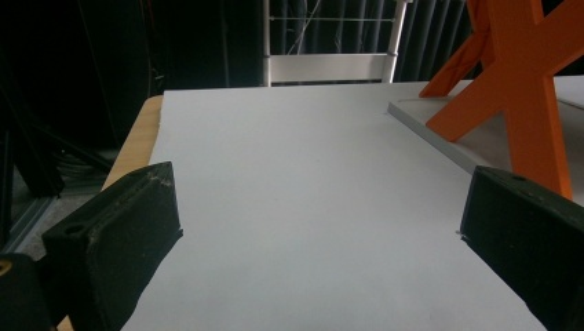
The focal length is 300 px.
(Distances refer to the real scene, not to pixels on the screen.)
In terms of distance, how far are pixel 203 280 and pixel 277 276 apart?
0.126 feet

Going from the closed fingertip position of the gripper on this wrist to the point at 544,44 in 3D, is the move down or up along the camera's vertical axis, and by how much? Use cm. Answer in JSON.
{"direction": "up", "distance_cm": 8.0}

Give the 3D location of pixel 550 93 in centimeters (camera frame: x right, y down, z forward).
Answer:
(15.7, -4.4, 18.1)

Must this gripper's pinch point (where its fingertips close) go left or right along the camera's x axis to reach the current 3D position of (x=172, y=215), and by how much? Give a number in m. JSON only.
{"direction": "left", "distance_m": 0.045}

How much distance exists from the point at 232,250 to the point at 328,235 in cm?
5.8

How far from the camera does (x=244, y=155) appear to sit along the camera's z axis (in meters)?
0.261

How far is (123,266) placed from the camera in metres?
0.067

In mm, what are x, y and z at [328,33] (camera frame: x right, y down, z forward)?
(161, -586, 1326)

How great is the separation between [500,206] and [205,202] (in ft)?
0.565

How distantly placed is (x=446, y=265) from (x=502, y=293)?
2.7 centimetres

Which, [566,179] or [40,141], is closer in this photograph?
[566,179]

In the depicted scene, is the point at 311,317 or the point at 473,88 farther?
the point at 473,88

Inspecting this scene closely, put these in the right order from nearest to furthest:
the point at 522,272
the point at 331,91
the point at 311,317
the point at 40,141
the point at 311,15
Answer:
the point at 522,272, the point at 311,317, the point at 331,91, the point at 40,141, the point at 311,15

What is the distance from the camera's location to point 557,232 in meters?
0.064

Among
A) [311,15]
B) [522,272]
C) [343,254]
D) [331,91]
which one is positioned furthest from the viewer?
[311,15]

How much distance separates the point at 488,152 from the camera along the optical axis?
25.2 centimetres

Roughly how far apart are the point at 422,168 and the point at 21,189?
1284 millimetres

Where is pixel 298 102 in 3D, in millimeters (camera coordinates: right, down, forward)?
(7, -78, 370)

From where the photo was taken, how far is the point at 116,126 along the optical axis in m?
1.060

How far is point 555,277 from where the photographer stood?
0.211 ft

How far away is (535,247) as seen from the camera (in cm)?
6.9

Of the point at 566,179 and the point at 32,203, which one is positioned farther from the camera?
the point at 32,203

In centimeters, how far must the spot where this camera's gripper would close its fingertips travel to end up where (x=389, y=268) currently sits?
8.1

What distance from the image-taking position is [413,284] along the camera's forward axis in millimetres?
154

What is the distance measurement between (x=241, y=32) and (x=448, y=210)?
43.77 inches

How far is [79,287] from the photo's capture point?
0.058 metres

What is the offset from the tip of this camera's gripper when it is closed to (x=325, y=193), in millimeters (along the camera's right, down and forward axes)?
(15, 13, 104)
